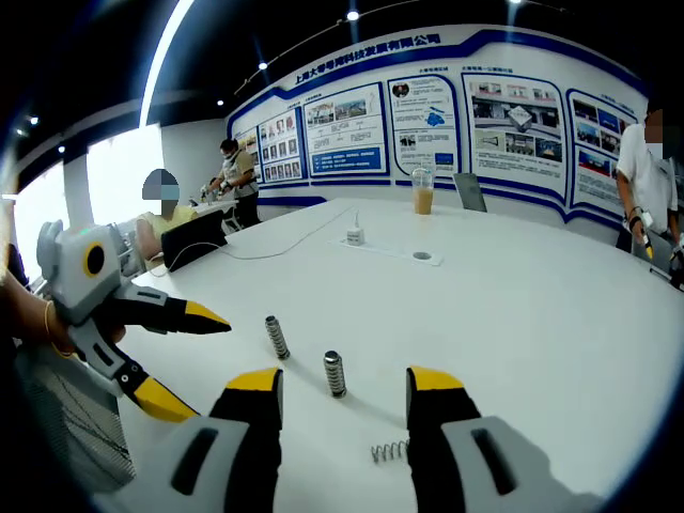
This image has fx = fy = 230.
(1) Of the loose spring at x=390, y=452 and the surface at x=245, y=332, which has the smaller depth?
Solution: loose spring at x=390, y=452
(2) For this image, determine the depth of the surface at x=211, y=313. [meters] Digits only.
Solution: 0.181
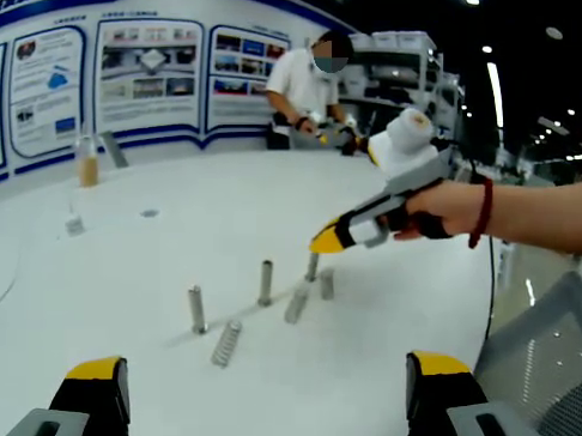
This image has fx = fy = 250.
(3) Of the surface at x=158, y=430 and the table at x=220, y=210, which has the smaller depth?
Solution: surface at x=158, y=430
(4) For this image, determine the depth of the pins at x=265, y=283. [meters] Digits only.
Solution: 0.272
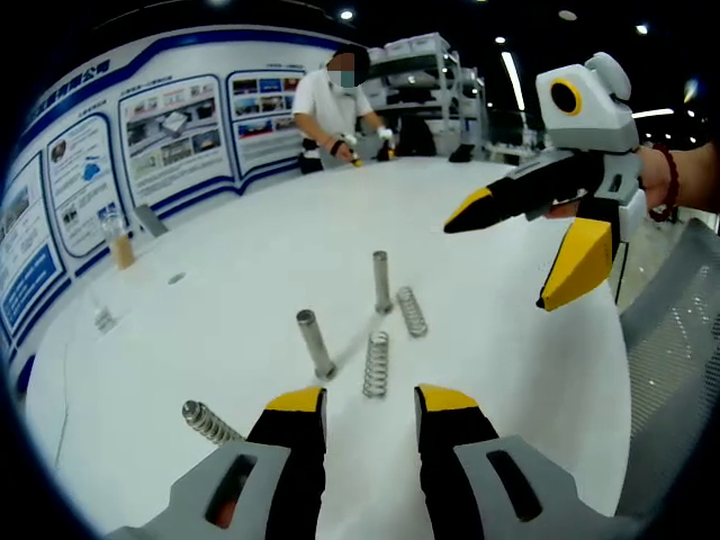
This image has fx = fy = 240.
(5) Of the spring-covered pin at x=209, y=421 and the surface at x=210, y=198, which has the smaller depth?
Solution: spring-covered pin at x=209, y=421
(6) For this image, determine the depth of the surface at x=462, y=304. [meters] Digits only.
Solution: 0.214
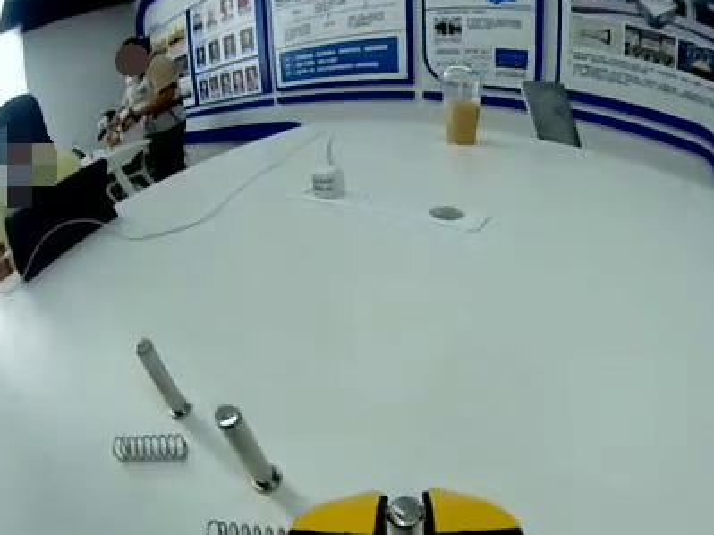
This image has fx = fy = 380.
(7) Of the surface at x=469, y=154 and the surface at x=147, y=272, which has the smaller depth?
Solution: surface at x=147, y=272
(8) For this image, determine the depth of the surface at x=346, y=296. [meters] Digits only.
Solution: 0.308
